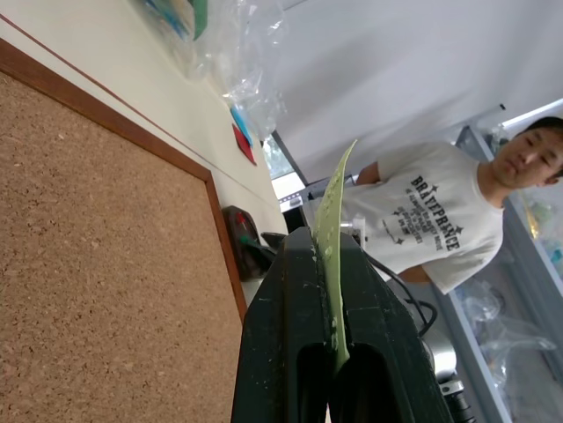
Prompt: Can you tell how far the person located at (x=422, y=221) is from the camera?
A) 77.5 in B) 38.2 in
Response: B) 38.2 in

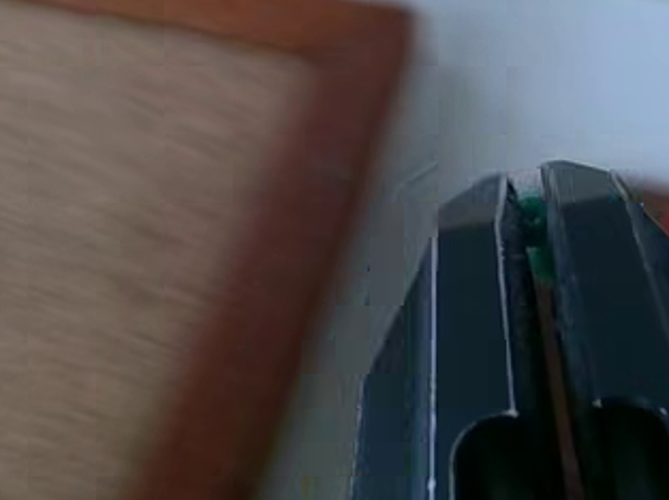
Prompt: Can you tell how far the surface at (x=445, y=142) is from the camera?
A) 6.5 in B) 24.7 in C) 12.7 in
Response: A) 6.5 in

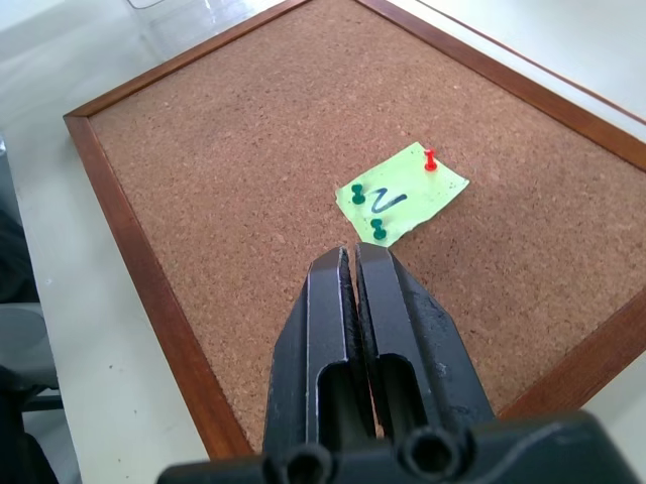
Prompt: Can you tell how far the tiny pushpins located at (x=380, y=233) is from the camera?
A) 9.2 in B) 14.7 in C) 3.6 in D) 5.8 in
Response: A) 9.2 in

